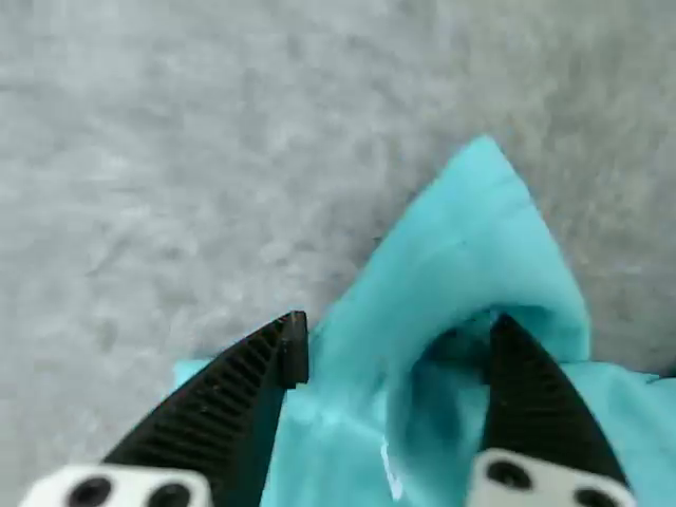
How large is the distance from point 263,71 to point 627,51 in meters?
0.094

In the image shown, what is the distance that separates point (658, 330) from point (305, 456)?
0.116m

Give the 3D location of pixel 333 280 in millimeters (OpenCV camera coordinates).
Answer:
(3, 10, 142)

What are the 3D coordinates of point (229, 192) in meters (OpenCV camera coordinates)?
(-0.026, -0.015, 0.131)

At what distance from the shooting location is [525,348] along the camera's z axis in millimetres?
111

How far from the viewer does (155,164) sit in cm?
12.8

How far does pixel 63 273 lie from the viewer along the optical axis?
137mm

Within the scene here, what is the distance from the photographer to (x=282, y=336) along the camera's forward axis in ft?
0.393

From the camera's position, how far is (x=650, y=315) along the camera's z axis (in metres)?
0.149

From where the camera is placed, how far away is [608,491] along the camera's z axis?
7.2 centimetres

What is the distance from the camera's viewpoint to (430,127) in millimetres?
129

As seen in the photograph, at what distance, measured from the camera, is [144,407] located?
0.154 m

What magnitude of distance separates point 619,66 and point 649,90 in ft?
0.035

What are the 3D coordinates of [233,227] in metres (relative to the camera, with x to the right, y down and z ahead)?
(-0.025, -0.006, 0.135)

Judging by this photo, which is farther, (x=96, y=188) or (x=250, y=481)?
(x=96, y=188)

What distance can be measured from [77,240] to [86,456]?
0.075 metres

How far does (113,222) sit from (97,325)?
33mm

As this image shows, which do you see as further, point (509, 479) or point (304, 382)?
point (304, 382)

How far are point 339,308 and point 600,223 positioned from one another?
0.079m

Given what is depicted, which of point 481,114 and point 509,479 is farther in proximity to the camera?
point 481,114

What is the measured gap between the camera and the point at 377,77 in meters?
0.125
